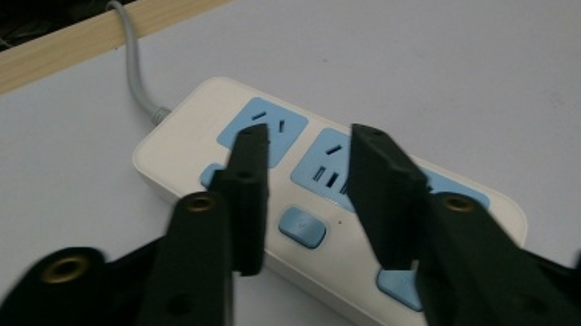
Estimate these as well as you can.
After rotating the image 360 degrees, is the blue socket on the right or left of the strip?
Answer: right
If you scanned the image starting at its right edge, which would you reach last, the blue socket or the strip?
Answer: the strip
